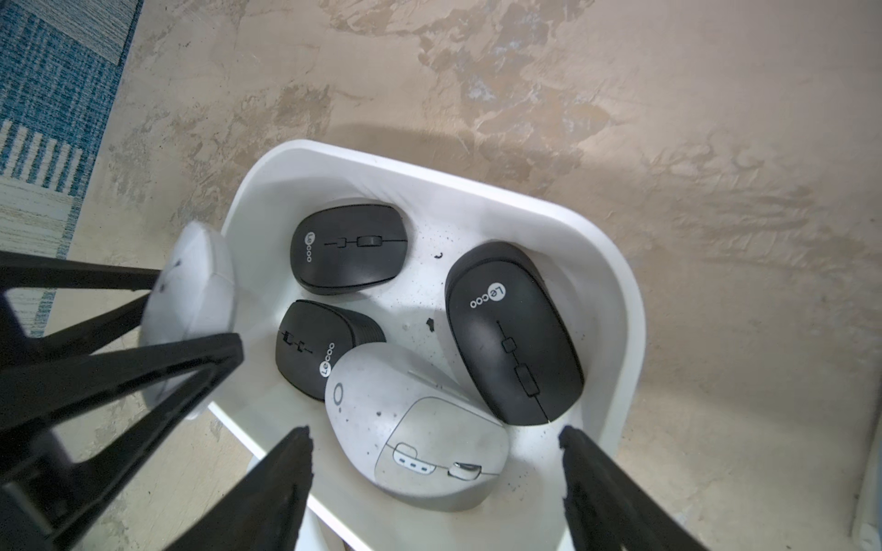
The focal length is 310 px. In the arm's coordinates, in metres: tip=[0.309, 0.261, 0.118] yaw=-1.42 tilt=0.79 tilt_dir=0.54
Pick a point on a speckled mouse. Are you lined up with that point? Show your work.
Speckled mouse: at (373, 396)
Where the gripper would land if lowered vertically: (490, 411)
Offset right in the picture ≈ -0.055 m
Offset up in the picture ≈ 0.007 m
Picture right, in the arm's axes = (cos(yaw), sin(yaw)) = (cos(-1.42), sin(-1.42)) = (0.150, -0.989)
Picture up, in the arm's axes = (-sin(yaw), cos(yaw)) = (0.989, 0.150)
Move = offset right × picture right + offset up × picture up = -0.055 × (0.150, -0.989) + 0.007 × (0.989, 0.150) = (-0.001, 0.055) m
Goal = tip + move = (0.309, 0.261) + (-0.001, 0.055) = (0.308, 0.316) m
Length of the move = √((-0.001)² + 0.055²) = 0.055 m
Lined up (within 0.02 m)? 0.055 ≥ 0.02, so no
